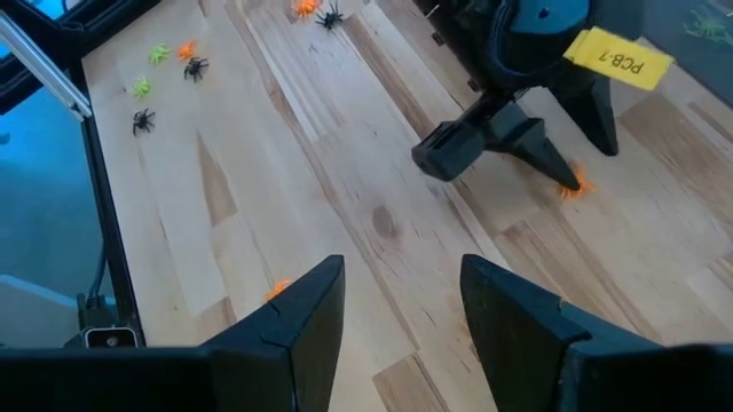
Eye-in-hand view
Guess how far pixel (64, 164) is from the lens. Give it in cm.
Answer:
The depth is 45.2 centimetres.
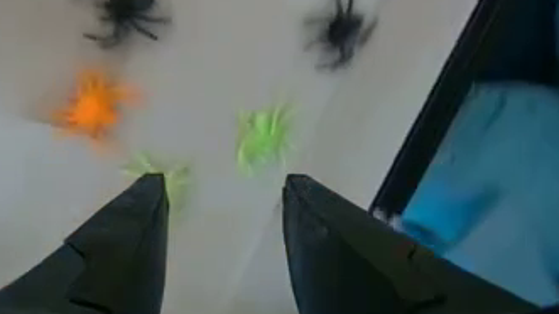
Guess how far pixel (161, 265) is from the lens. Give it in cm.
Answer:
The depth is 9.0 centimetres.
